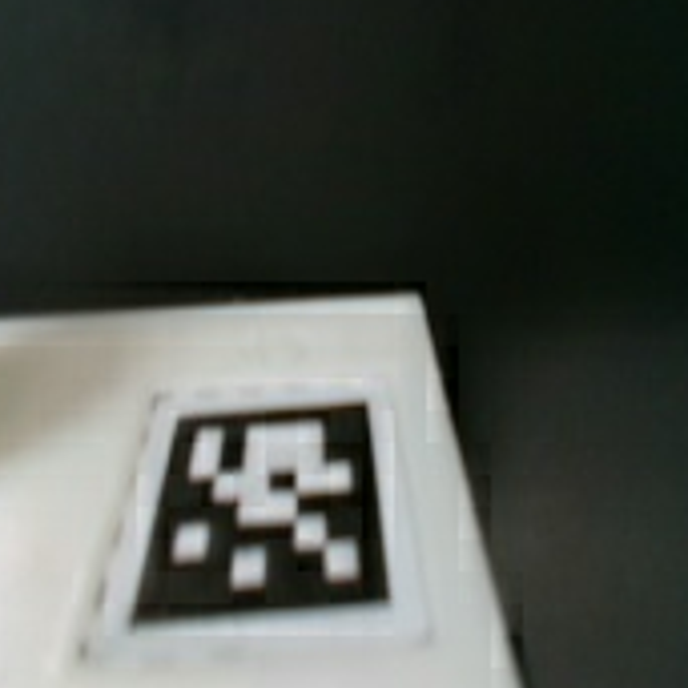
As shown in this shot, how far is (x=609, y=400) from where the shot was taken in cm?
9.0

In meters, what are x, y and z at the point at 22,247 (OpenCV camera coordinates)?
(-0.043, -0.007, 0.085)

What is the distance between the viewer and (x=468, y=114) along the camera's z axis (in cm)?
8.2

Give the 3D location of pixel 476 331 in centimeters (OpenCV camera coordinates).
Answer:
(1.8, -0.1, 8.8)

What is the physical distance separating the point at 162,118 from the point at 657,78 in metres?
0.064

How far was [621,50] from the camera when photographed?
0.266 feet

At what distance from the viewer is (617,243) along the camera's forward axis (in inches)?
3.38

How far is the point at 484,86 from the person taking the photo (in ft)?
0.268

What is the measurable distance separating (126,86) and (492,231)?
4.9cm

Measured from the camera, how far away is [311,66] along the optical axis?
81 millimetres

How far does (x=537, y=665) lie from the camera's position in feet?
0.321

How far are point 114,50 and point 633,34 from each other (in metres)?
0.066

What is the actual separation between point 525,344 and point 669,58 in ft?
0.089

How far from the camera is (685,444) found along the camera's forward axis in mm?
91

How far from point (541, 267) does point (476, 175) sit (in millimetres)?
12

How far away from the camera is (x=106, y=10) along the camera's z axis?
80 mm

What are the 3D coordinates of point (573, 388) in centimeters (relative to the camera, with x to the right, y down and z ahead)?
(3.2, 0.3, 9.0)

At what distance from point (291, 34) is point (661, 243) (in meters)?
0.052
